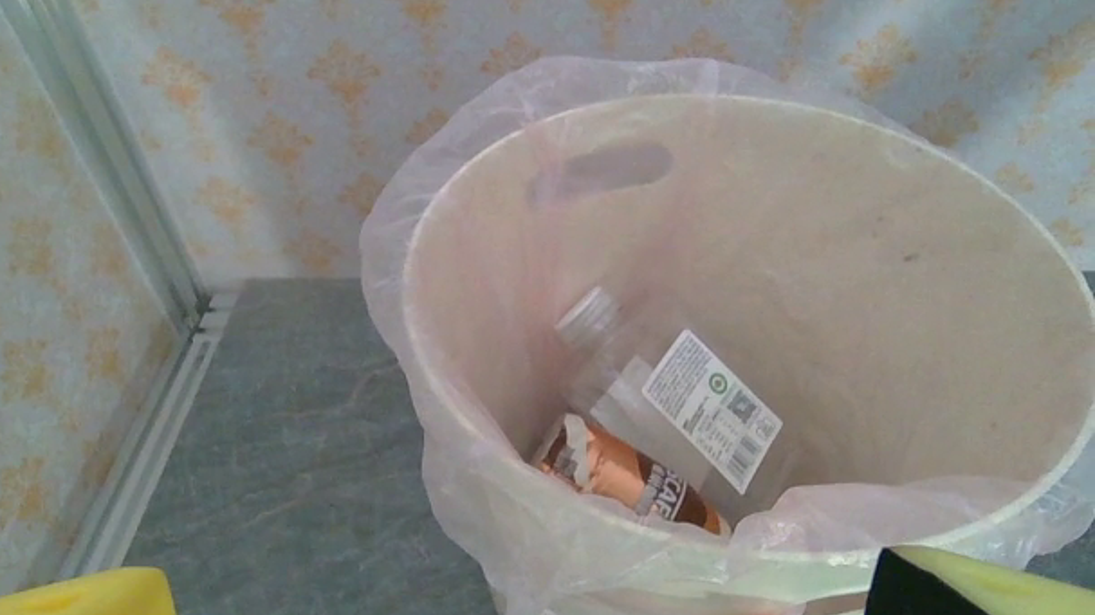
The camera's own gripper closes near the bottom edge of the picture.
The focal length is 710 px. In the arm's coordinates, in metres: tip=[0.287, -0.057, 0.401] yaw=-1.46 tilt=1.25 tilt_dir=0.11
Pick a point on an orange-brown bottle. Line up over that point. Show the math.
Orange-brown bottle: pixel (635, 473)
Where the gripper would land: below the picture
Error right in the picture ~ 0.059 m
Error up in the picture ~ 0.170 m
Picture right, in the arm's axes = (cos(yaw), sin(yaw)) = (cos(-1.46), sin(-1.46)) = (0.111, -0.994)
Picture up, in the arm's axes = (-sin(yaw), cos(yaw)) = (0.994, 0.111)
Move = error right * picture right + error up * picture up = 0.059 * (0.111, -0.994) + 0.170 * (0.994, 0.111) = (0.176, -0.040) m
New position = tip + move = (0.287, -0.057) + (0.176, -0.040) = (0.463, -0.097) m
Length of the move = sqrt(0.176**2 + (-0.040)**2) = 0.180 m
Lined up already (within 0.02 m)? 0.180 >= 0.02, so no
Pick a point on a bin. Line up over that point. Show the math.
Bin: pixel (951, 341)
Where the gripper would land: below the picture
Error right in the picture ~ 0.201 m
Error up in the picture ~ 0.189 m
Picture right, in the arm's axes = (cos(yaw), sin(yaw)) = (cos(-1.46), sin(-1.46)) = (0.111, -0.994)
Picture up, in the arm's axes = (-sin(yaw), cos(yaw)) = (0.994, 0.111)
Move = error right * picture right + error up * picture up = 0.201 * (0.111, -0.994) + 0.189 * (0.994, 0.111) = (0.210, -0.179) m
New position = tip + move = (0.287, -0.057) + (0.210, -0.179) = (0.497, -0.236) m
Length of the move = sqrt(0.210**2 + (-0.179)**2) = 0.276 m
Lined up already (within 0.02 m)? 0.276 >= 0.02, so no
